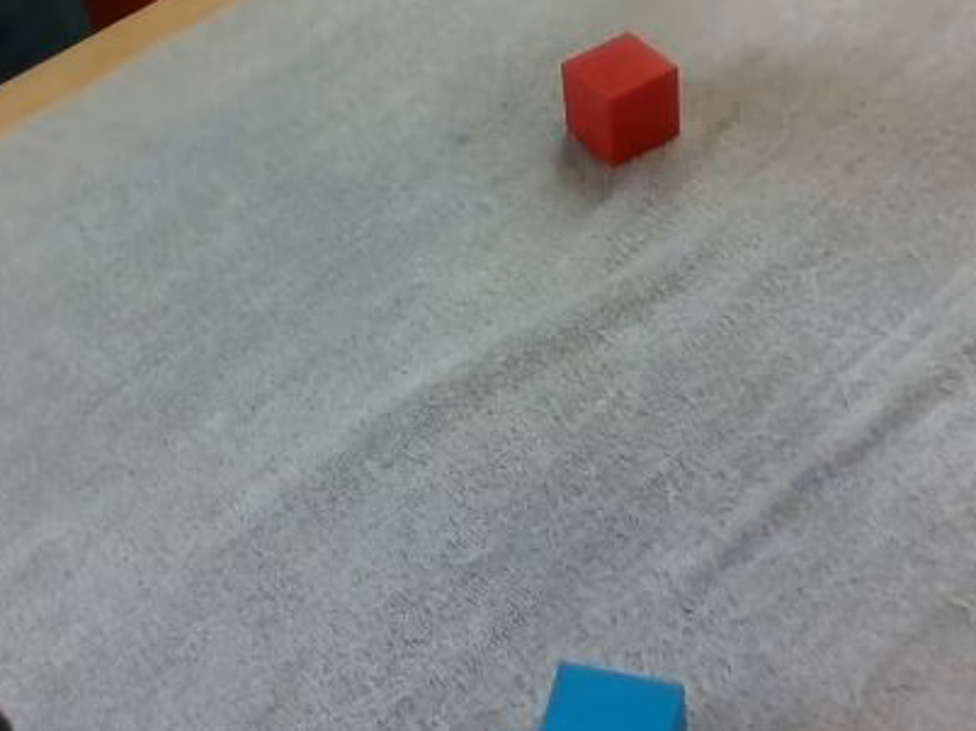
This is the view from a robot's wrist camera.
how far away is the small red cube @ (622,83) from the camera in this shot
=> 62.9cm.
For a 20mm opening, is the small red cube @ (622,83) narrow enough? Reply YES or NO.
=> NO.
